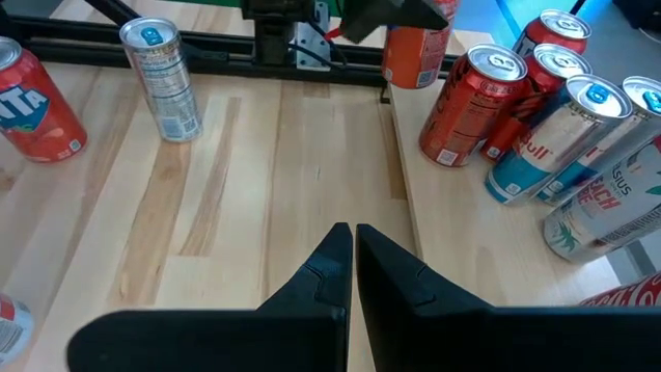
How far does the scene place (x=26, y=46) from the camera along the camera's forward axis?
1.500 ft

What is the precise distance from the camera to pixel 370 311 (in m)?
0.086

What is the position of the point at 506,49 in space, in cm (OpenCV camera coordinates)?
(16.4, -12.7, 31.1)

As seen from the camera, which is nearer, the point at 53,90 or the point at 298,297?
the point at 298,297

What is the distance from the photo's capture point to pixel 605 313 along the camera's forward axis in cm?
3.5

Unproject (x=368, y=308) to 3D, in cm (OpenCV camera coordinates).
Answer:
(1.0, 3.2, 8.9)

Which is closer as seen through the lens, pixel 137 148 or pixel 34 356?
pixel 34 356

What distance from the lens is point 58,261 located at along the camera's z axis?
12.50 inches

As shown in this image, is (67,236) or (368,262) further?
(67,236)

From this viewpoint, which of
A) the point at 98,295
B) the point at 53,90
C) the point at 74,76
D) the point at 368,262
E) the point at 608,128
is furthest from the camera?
the point at 74,76

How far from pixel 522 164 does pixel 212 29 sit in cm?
50.3

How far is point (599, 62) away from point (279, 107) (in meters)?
2.553

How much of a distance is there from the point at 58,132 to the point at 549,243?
0.516 metres

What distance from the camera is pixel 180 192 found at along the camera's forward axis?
1.231ft

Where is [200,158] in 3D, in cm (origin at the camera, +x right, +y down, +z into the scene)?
(-15.7, -3.3, 40.5)

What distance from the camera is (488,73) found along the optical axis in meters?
0.286

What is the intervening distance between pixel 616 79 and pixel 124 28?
2.672 m

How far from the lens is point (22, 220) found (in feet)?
1.098

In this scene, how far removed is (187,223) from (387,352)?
32.6 centimetres

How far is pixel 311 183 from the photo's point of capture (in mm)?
404

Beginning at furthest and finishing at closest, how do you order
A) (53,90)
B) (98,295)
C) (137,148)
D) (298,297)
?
(137,148), (53,90), (98,295), (298,297)

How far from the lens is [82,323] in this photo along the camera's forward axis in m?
0.291

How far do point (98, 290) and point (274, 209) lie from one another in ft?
0.596
